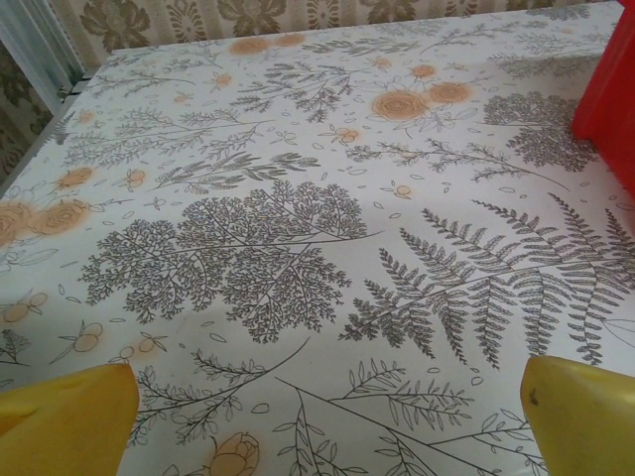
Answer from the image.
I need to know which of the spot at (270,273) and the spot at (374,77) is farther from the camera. The spot at (374,77)
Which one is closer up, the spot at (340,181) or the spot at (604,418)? The spot at (604,418)
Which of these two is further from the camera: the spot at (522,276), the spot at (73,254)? The spot at (73,254)
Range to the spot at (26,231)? 23.5cm
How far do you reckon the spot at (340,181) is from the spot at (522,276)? 11.3cm
